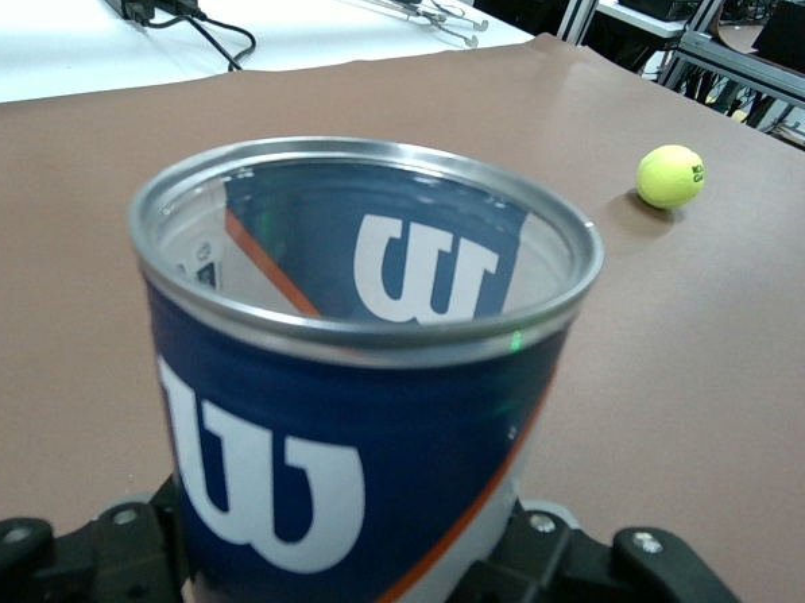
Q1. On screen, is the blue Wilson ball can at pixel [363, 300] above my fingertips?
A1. Yes

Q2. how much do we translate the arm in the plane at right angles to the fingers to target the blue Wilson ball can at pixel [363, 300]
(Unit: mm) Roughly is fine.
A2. Right 6 mm, up 59 mm

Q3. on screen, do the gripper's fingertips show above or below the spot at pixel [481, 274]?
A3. Below

